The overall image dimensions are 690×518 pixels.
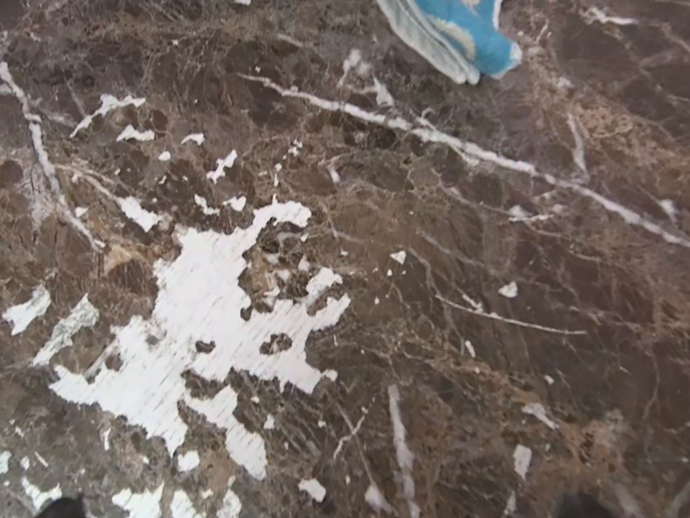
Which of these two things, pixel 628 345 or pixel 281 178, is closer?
pixel 628 345

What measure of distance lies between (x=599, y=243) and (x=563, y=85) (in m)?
0.090

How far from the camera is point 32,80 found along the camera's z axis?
0.280 meters

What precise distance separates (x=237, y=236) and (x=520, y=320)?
0.457 ft

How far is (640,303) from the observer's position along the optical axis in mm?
226

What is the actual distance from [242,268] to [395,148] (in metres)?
0.100

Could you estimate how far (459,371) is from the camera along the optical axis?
21.6 centimetres

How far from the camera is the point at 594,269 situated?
0.232 m

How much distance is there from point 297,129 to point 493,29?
0.115 metres

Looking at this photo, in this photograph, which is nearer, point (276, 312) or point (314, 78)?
point (276, 312)

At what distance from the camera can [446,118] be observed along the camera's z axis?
0.868 feet

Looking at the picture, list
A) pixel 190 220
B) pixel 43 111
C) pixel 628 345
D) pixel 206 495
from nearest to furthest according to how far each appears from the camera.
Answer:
pixel 206 495
pixel 628 345
pixel 190 220
pixel 43 111

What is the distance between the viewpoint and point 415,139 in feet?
0.854

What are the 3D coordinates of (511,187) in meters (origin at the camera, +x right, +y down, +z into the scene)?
(0.083, -0.034, 0.249)

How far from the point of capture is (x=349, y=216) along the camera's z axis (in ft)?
0.799

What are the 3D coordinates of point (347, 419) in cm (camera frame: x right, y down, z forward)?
(0.0, 6.4, 20.9)

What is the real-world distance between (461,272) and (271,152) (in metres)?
0.115

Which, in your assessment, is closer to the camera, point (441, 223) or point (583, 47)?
point (441, 223)

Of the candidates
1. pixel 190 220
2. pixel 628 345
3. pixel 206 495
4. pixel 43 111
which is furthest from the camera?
pixel 43 111

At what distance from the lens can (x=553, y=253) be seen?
0.772ft

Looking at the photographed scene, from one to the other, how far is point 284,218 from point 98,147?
0.116 metres

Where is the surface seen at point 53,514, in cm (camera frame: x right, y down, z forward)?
(-5.2, 4.3, 8.4)

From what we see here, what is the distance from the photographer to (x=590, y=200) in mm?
245
